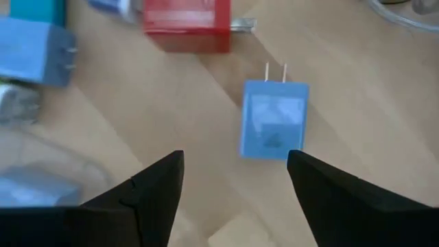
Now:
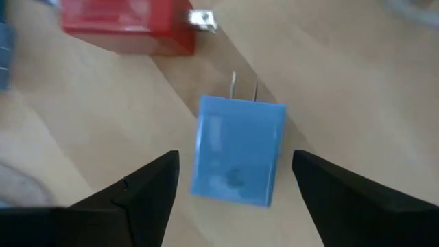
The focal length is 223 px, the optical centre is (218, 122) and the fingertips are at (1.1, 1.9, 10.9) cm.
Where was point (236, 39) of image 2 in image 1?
[264, 39]
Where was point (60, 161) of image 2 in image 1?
[114, 144]
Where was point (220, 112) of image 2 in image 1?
[260, 92]
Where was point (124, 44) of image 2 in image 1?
[186, 42]
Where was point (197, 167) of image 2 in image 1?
[246, 133]
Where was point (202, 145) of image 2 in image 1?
[248, 118]
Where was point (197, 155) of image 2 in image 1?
[244, 125]
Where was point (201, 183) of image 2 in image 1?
[249, 146]
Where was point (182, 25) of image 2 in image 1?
[229, 28]
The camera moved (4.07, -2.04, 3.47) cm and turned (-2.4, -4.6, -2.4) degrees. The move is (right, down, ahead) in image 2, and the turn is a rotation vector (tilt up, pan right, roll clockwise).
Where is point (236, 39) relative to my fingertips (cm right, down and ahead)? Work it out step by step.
Same point in image 1: (264, 39)
Lens distortion: small
Without the rotation = (264, 39) rotated by (2.4, 4.6, 2.4) degrees = (288, 29)
Shift in x = 288 − 236 = 52 px
Pixels from centre = 288 − 218 = 70 px
Depth = (focal length × move right − pixels from centre × move ahead) ÷ shift = (223 × 4.07 − 70 × 3.47) ÷ 52 = (907.61 − 242.9) ÷ 52 = 664.71 ÷ 52 = 12.8 cm
Right of the camera = (x − centre x) × depth ÷ focal length = (236 − 218) × 12.8 ÷ 223 = 1.0 cm
Down from the camera = (y − centre y) × depth ÷ focal length = (39 − 122) × 12.8 ÷ 223 = -4.8 cm
Offset = (right, down, depth) − fingertips = (1.0, -4.8, 12.8) − (1.1, 1.9, 10.9) = (-0.1, -6.7, 1.9) cm
Is that point where the fingertips would close? no
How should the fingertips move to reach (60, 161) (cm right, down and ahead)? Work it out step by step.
Same point in image 1: (114, 144)
Lens distortion: small
Without the rotation = (114, 144) rotated by (2.4, 4.6, 2.4) degrees = (135, 130)
Shift in x = 135 − 60 = 75 px
Pixels from centre = 135 − 218 = -83 px
Depth = (focal length × move right − pixels from centre × move ahead) ÷ shift = (223 × 4.07 − (-83) × 3.47) ÷ 75 = (907.61 − (-288.01)) ÷ 75 = 1195.62 ÷ 75 = 15.9 cm
Right of the camera ≈ -11.4 cm
Down from the camera ≈ 2.8 cm
Offset = (right, down, depth) − fingertips = (-11.4, 2.8, 15.9) − (1.1, 1.9, 10.9) = (-12.5, 0.9, 5.0) cm
Is that point where the fingertips would close? no
